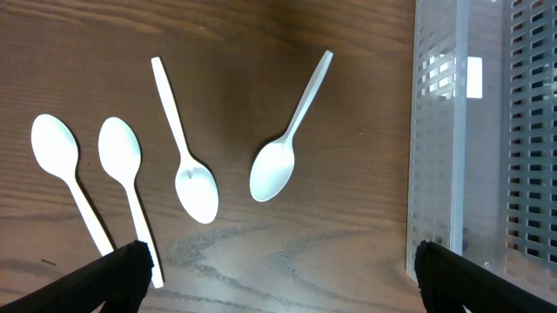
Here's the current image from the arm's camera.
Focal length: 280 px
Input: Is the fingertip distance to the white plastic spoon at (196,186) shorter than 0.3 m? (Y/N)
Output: Y
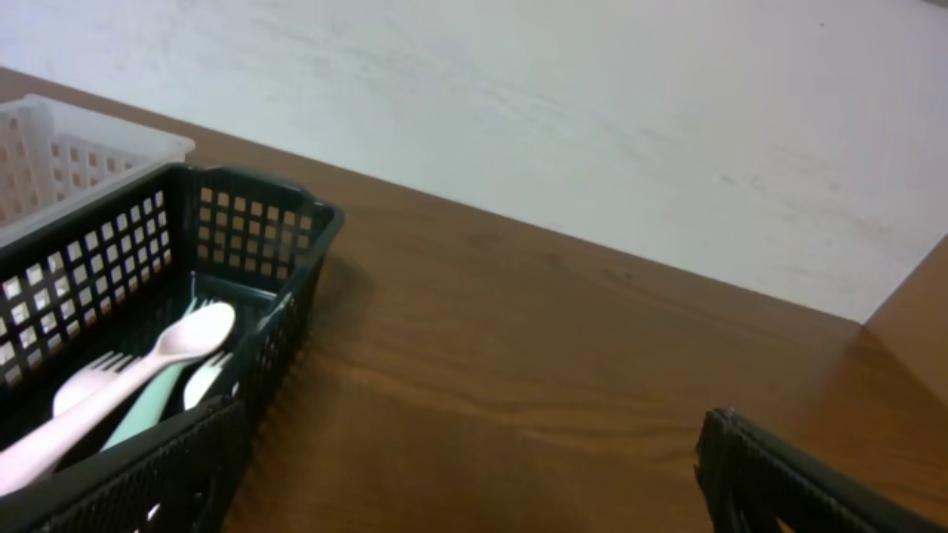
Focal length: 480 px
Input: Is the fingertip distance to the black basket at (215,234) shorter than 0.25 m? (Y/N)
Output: N
